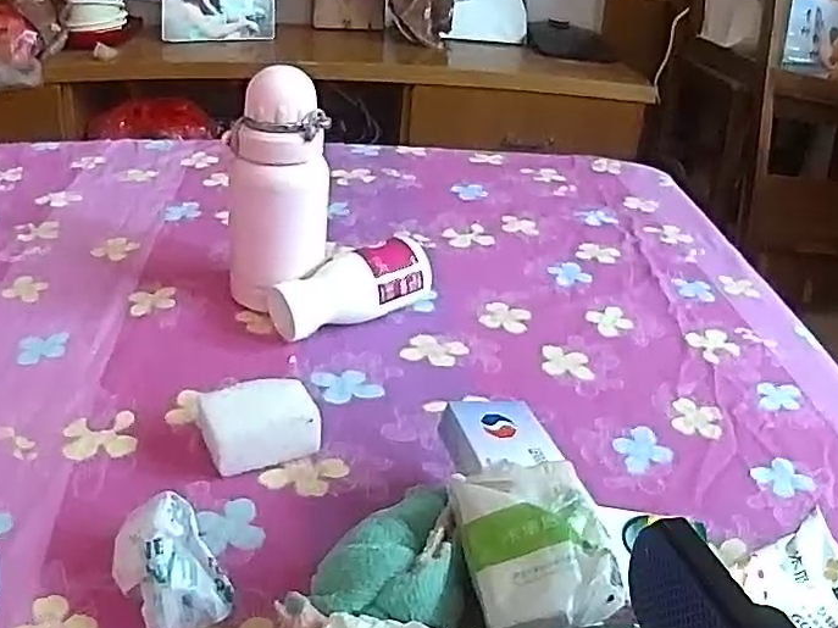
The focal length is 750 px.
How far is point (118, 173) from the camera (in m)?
0.76
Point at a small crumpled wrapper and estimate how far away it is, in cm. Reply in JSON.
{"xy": [173, 567], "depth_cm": 29.8}
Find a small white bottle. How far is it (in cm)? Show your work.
Location: (356, 287)
Opposite edges: (267, 308), (430, 264)
Size in the image = √((430 − 267)² + (308 − 264)²) = 169 px
Real size ≈ 11.7 cm
Depth = focal length × real size ÷ size in the image = 750 × 11.7 ÷ 169 = 51.9 cm
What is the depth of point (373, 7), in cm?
165.0
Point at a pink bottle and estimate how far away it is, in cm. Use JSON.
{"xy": [279, 189], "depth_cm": 48.1}
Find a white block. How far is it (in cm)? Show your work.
Location: (259, 427)
Opposite edges: (204, 440), (316, 406)
Size in the image = √((316 − 204)² + (440 − 406)²) = 117 px
Real size ≈ 6.1 cm
Depth = focal length × real size ÷ size in the image = 750 × 6.1 ÷ 117 = 39.1 cm
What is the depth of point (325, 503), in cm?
37.6
